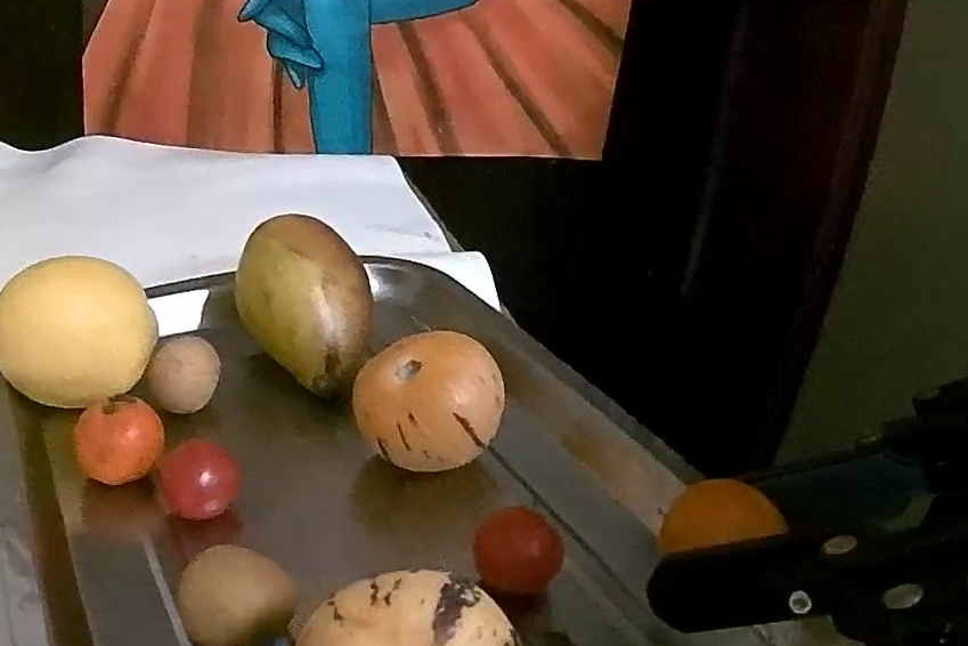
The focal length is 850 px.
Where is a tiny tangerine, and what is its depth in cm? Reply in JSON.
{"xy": [116, 441], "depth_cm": 25.1}
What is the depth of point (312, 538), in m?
0.249
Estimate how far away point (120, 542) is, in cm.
23.9
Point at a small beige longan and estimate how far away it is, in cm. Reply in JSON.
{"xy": [181, 372], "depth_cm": 28.5}
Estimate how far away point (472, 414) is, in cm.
25.4
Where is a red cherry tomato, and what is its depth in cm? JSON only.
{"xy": [197, 478], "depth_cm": 24.2}
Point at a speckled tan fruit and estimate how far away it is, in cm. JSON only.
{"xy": [429, 401], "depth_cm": 25.2}
